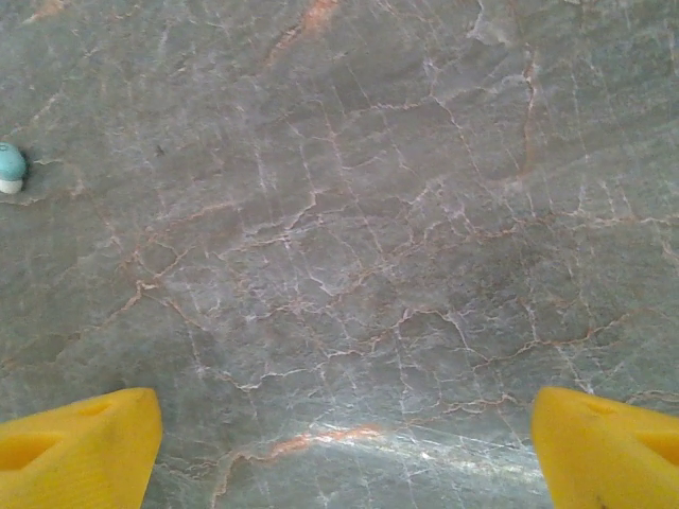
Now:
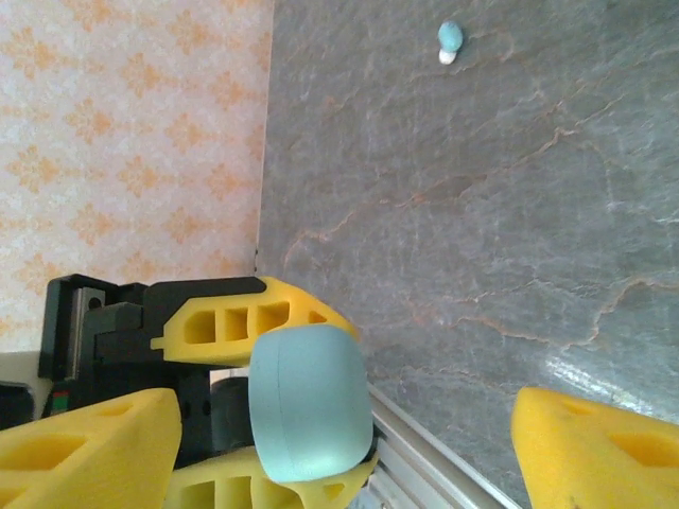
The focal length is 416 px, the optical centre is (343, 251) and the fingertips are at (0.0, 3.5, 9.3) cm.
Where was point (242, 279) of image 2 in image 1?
out of view
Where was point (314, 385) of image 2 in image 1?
out of view
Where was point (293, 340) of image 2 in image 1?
out of view
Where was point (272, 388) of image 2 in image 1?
out of view
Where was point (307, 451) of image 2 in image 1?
out of view
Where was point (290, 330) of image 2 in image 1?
out of view
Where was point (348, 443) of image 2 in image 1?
out of view
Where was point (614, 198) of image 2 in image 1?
[201, 363]
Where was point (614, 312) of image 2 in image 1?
[226, 493]
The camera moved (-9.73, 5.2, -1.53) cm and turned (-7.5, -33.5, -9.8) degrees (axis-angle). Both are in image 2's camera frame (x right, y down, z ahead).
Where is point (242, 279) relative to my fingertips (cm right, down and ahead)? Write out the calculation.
Same point in image 1: out of view, so can't triangulate
Depth by eye ≈ 14.0 cm
Right of the camera = (x − centre x) × depth / focal length = (242 − 343) × 14.0 / 416 = -3.4 cm
Down from the camera = (y − centre y) × depth / focal length = (279 − 251) × 14.0 / 416 = 0.9 cm
Offset = (right, down, depth) − fingertips = (-3.4, 0.9, 14.0) − (0.0, 3.5, 9.3) = (-3.4, -2.6, 4.7) cm
Between the fingers? no
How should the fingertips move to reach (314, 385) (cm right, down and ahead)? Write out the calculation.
Same point in image 1: out of view, so can't triangulate
Depth by eye ≈ 10.6 cm
Right of the camera = (x − centre x) × depth / focal length = (314 − 343) × 10.6 / 416 = -0.7 cm
Down from the camera = (y − centre y) × depth / focal length = (385 − 251) × 10.6 / 416 = 3.4 cm
Offset = (right, down, depth) − fingertips = (-0.7, 3.4, 10.6) − (0.0, 3.5, 9.3) = (-0.7, -0.1, 1.3) cm
Between the fingers? maybe
